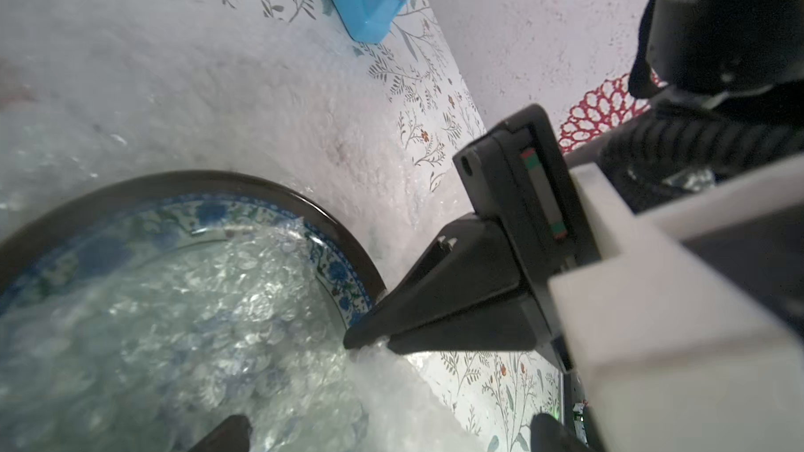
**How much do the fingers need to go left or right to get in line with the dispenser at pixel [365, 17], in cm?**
left: 3.3 cm

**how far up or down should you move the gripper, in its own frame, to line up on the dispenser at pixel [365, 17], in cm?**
up: 14.8 cm

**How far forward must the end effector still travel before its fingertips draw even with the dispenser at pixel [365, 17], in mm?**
approx. 249 mm

